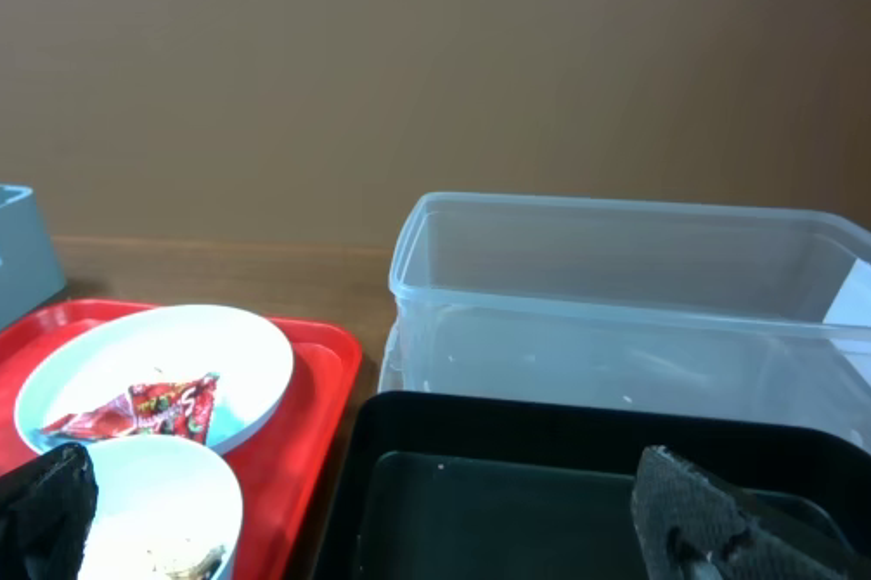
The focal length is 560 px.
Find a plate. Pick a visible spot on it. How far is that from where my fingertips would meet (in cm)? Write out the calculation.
Where the fingertips would meet: at (362, 473), depth ≈ 9.5 cm
Plate: at (179, 343), depth ≈ 45.8 cm
Forward = object depth - fingertip depth = 45.8 - 9.5 = 36.3 cm
Right of the fingertips ≈ -15.0 cm
Down from the fingertips ≈ 2.8 cm
Distance = √(forward² + right² + down²) = √(36.3² + (-15.0)² + 2.8²) = 39.4 cm
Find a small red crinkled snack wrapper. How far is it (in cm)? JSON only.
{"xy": [158, 407], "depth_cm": 33.1}
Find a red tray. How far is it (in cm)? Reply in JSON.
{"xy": [274, 461], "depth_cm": 34.3}
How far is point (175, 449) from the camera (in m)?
0.296
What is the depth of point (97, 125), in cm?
63.3
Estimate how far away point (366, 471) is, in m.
0.320
